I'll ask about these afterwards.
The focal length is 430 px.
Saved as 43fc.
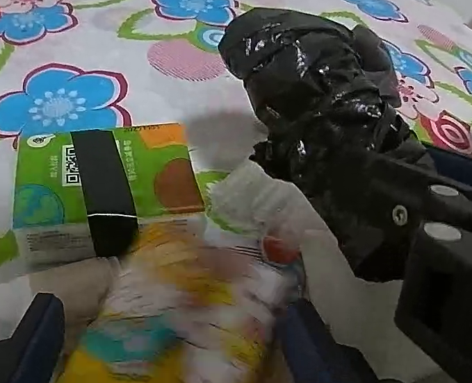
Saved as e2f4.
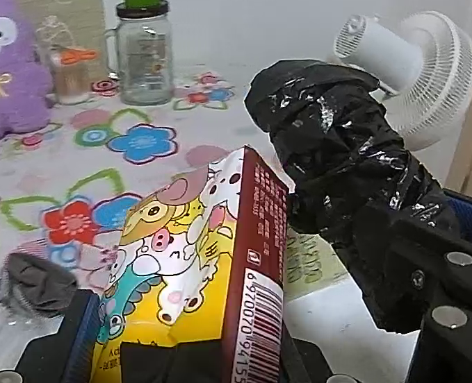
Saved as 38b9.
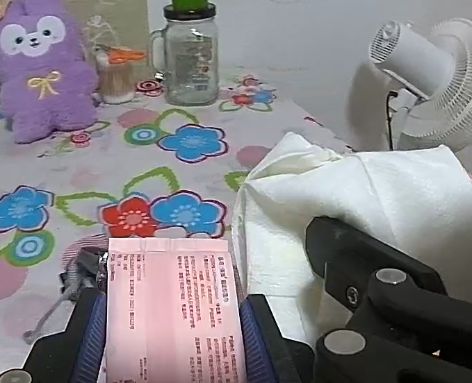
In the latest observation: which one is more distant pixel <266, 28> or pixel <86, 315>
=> pixel <266, 28>
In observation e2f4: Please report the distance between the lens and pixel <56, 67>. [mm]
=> 549
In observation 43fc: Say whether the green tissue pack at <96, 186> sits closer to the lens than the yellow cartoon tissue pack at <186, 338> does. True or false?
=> false
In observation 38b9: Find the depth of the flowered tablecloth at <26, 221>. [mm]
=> 392
